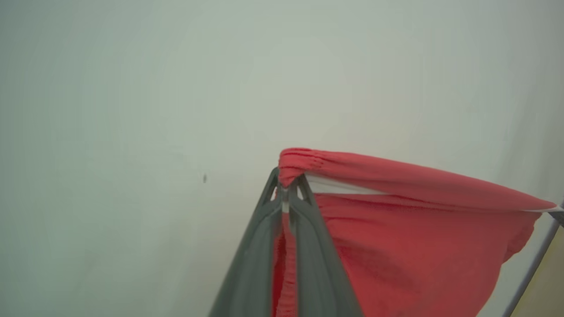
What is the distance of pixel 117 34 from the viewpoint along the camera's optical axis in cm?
22.4

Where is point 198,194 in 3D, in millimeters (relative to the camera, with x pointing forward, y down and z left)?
(270, 34, 107)

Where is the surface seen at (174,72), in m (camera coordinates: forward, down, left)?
(0.235, -0.107, 0.121)

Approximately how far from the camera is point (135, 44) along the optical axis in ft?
0.761

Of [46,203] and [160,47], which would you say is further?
[160,47]

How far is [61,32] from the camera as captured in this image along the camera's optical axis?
19.9 centimetres

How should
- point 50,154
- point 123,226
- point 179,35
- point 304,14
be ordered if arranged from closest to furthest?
point 50,154
point 123,226
point 179,35
point 304,14

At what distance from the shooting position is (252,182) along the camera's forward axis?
14.43 inches

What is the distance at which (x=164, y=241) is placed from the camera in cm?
24.9

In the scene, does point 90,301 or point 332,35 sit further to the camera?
point 332,35

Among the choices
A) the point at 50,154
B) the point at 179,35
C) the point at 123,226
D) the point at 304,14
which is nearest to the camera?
the point at 50,154

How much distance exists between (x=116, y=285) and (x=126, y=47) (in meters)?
0.271

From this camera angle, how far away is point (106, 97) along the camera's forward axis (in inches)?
7.79

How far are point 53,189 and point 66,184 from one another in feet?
0.040

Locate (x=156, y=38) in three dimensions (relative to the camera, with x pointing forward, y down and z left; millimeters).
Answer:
(246, -154, 150)

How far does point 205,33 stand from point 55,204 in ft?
0.830

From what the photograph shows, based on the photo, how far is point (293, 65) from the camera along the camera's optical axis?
35.6cm

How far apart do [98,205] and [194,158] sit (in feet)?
0.355

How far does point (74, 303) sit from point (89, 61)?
26.3cm

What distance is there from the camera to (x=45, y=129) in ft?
0.603

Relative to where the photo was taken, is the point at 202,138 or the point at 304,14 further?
the point at 304,14

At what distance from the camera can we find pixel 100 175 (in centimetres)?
20.9

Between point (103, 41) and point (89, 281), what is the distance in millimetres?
263
